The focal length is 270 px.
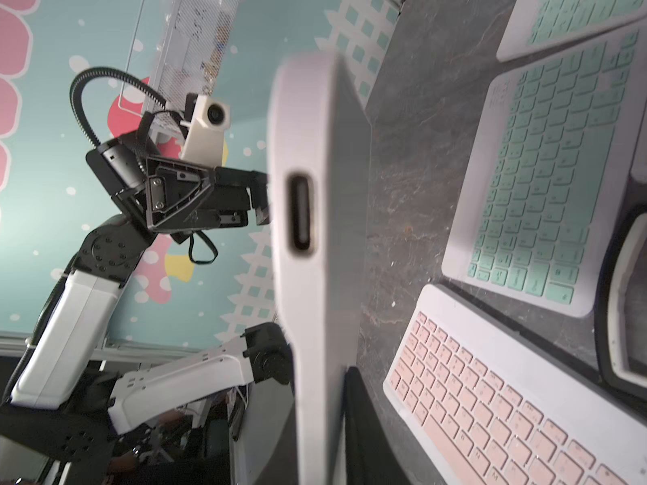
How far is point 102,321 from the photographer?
35.9 centimetres

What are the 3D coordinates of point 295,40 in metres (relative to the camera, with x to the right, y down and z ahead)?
(-0.065, -0.441, 0.625)

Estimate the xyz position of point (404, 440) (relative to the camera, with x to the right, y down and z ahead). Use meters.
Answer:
(0.102, 0.228, 0.339)

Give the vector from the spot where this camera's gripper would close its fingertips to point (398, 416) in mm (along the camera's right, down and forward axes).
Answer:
(94, 162, 258)

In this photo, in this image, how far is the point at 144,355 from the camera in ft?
2.348

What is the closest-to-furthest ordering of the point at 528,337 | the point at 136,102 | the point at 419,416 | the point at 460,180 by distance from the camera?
1. the point at 528,337
2. the point at 419,416
3. the point at 460,180
4. the point at 136,102

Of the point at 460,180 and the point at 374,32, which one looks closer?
the point at 460,180

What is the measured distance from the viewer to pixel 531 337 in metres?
0.245

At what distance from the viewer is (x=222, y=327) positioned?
789 mm

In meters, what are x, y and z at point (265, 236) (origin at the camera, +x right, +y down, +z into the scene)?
(-0.156, -0.016, 0.747)

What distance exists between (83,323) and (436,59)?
637 millimetres

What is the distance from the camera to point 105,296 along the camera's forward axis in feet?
1.143

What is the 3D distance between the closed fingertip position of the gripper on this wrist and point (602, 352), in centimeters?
22.1

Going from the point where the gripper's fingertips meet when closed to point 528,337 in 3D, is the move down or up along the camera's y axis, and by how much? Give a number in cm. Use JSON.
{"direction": "down", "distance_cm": 3.4}

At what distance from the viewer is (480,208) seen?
319mm

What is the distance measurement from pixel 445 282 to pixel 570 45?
0.894 feet

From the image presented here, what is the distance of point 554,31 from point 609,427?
0.358m

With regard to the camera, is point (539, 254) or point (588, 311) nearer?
point (588, 311)

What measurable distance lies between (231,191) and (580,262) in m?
0.361

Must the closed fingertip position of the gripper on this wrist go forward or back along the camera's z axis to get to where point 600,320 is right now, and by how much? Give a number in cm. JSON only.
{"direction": "forward", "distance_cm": 9.9}

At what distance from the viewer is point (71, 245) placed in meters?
0.610

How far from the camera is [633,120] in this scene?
0.213m

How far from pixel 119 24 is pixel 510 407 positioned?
813mm

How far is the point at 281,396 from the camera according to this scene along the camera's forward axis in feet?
2.192

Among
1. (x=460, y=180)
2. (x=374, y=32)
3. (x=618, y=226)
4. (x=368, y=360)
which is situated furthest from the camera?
(x=374, y=32)

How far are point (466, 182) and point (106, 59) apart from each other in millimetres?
681

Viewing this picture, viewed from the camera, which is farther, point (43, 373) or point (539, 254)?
point (43, 373)
